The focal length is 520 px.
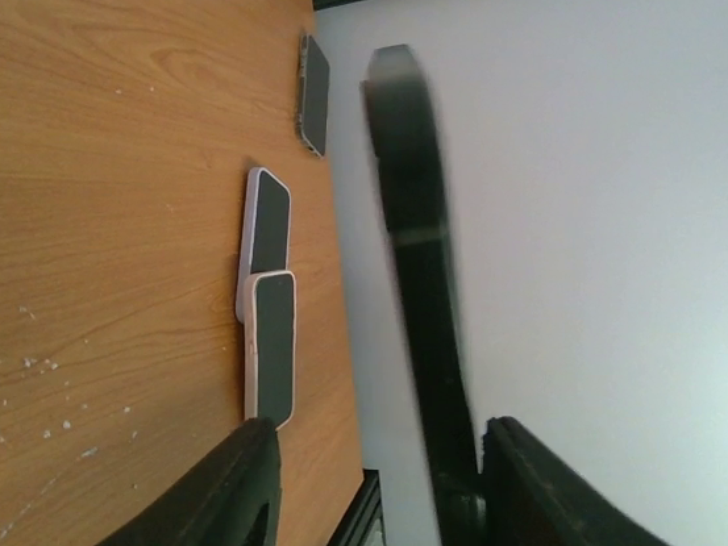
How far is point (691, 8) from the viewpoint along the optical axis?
61.5 cm

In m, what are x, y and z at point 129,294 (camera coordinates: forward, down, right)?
(0.337, 0.014, -0.153)

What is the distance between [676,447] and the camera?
68.7cm

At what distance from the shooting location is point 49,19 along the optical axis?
28.8cm

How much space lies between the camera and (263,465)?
9.0cm

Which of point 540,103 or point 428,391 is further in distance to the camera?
point 540,103

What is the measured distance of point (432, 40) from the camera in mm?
703

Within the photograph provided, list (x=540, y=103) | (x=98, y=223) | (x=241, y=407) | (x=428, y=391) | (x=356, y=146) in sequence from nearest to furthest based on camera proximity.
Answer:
(x=428, y=391), (x=98, y=223), (x=241, y=407), (x=540, y=103), (x=356, y=146)

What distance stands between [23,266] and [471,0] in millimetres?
641

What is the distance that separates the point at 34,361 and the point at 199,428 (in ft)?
0.509

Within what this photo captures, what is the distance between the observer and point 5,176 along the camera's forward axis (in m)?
0.259

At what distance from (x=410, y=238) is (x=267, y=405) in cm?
44.2

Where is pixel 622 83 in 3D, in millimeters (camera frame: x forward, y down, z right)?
(648, -244, 332)

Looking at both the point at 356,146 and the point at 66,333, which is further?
the point at 356,146

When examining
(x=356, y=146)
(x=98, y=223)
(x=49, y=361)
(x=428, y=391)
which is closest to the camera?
(x=428, y=391)

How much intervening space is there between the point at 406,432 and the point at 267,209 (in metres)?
0.452

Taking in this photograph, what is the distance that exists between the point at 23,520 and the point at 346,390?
0.486 m

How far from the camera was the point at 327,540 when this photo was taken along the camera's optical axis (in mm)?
619

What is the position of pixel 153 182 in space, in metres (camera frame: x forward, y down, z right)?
(0.364, -0.064, -0.149)

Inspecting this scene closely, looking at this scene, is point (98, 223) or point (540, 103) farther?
point (540, 103)

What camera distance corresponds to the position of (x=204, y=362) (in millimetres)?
410

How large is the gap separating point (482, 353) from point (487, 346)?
1.3 cm

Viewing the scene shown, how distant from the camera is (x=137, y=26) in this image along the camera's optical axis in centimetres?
35.7
